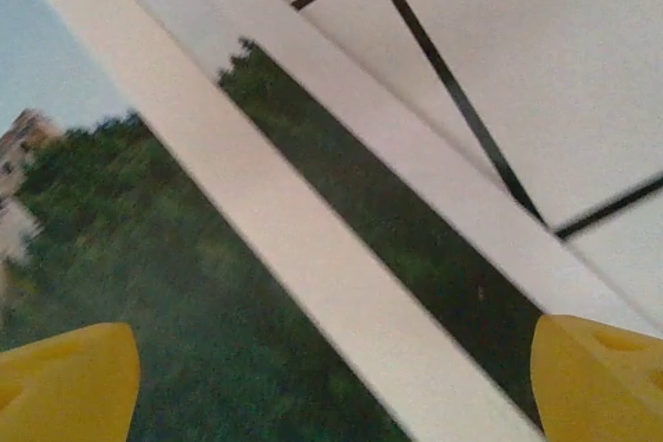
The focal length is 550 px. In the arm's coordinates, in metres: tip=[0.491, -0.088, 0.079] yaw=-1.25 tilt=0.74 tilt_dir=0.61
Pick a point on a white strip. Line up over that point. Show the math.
White strip: pixel (539, 265)
Where the gripper would land: (387, 322)
Error right in the picture ≈ 0.042 m
Error up in the picture ≈ 0.015 m
Picture right, in the arm's axes = (cos(yaw), sin(yaw)) = (cos(-1.25), sin(-1.25)) = (0.315, -0.949)
Picture up, in the arm's axes = (-sin(yaw), cos(yaw)) = (0.949, 0.315)
Move = error right × picture right + error up × picture up = 0.042 × (0.315, -0.949) + 0.015 × (0.949, 0.315) = (0.027, -0.035) m
New position = tip + move = (0.491, -0.088) + (0.027, -0.035) = (0.518, -0.123) m
Distance to move = √(0.027² + (-0.035)²) = 0.044 m
Lined up already (within 0.02 m)? 0.044 ≥ 0.02, so no
